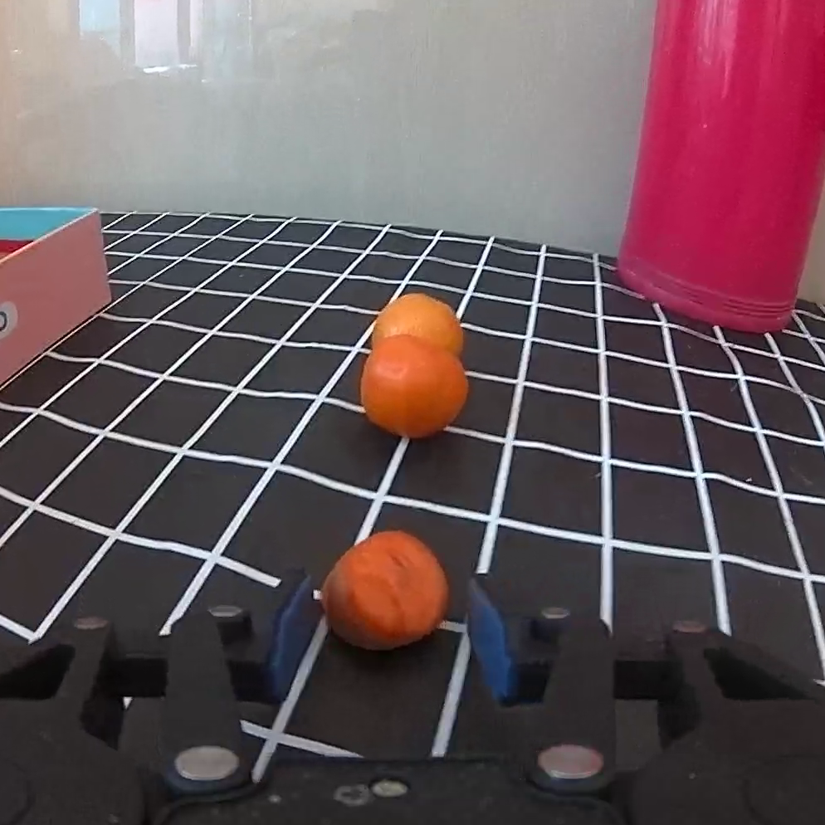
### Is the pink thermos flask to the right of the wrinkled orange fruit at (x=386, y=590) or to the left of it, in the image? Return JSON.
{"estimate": "right"}

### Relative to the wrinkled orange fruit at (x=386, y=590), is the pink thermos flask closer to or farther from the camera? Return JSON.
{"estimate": "farther"}

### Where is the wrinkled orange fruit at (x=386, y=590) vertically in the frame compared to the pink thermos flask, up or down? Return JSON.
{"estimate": "down"}

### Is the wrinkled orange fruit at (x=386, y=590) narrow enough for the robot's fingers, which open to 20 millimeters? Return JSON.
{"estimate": false}

